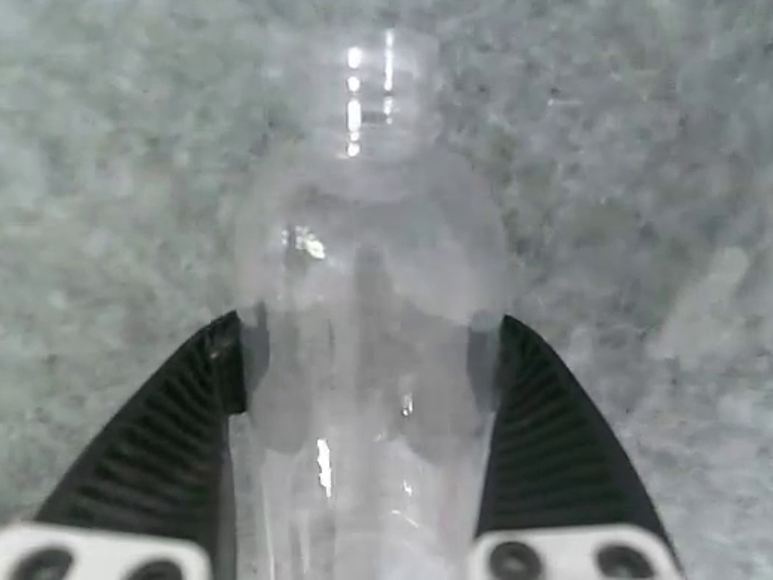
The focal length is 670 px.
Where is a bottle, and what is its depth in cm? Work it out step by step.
Pixel: (371, 239)
Endpoints: (236, 304), (505, 304)
Size in the image = 505 - 236 = 269 px
Real size: about 5.1 cm
Distance = focal length * real size / size in the image = 670 * 5.1 / 269 = 12.7 cm
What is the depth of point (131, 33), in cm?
11.7
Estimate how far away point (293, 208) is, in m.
0.115
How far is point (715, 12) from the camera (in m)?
0.113
